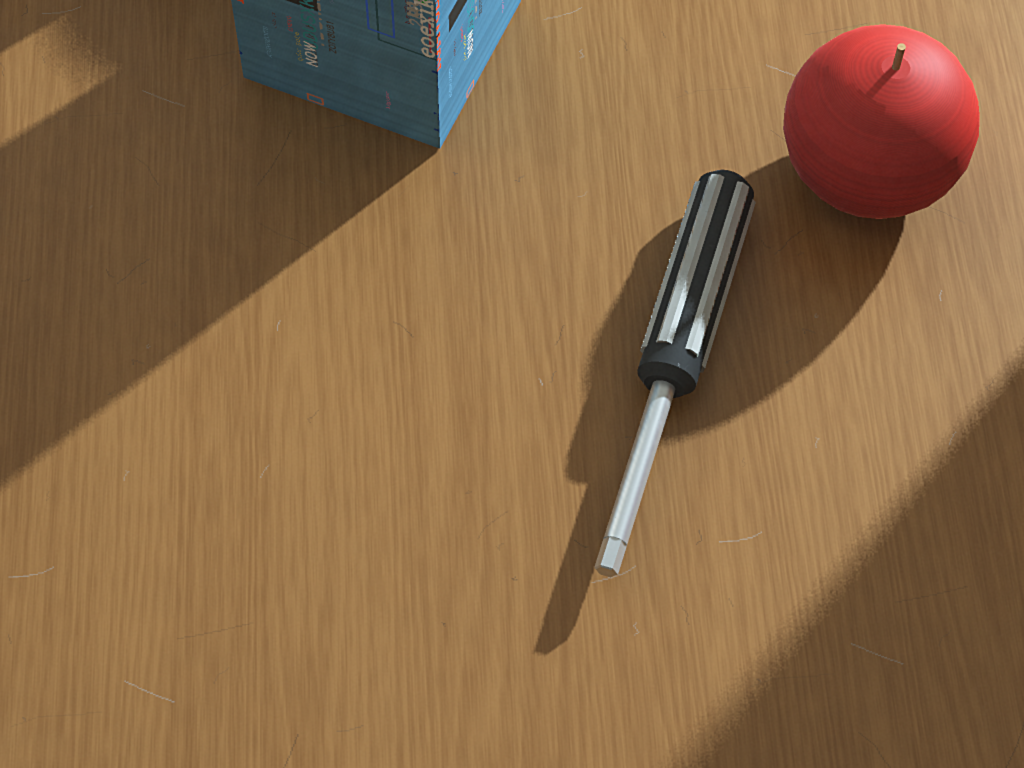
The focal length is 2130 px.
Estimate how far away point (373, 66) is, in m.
0.677
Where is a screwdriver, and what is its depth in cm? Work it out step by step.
Location: (681, 331)
Endpoints: (639, 364), (696, 382)
Span in pixels = √((696 − 639)² + (382 − 364)²) = 60 px
Actual span ≈ 1.8 cm
Depth = focal length × actual span / span in pixels = 2130 × 1.8 / 60 = 63.9 cm
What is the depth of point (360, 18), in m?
0.658
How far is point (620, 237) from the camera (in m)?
0.685
